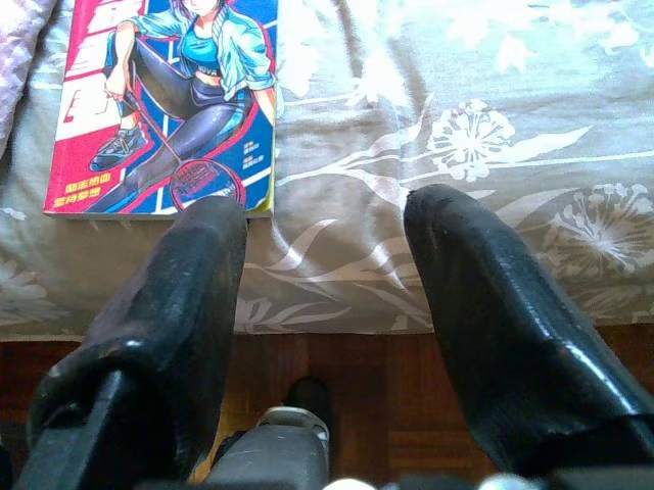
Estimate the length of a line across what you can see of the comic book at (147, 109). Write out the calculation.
Actual size ≈ 14.8 cm
Endpoints: (60, 109), (274, 109)
Apparent size = 274 - 60 = 214 px
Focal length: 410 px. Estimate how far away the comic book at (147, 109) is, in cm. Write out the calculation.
Distance from the camera = focal length × actual size / apparent size = 410 × 14.8 / 214 = 28.4 cm
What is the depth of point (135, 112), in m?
0.281
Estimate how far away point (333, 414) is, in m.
0.654
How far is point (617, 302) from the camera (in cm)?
33.0
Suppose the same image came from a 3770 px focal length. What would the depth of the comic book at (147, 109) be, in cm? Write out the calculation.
Distance from the camera = focal length × actual size / apparent size = 3770 × 14.8 / 214 = 260.7 cm
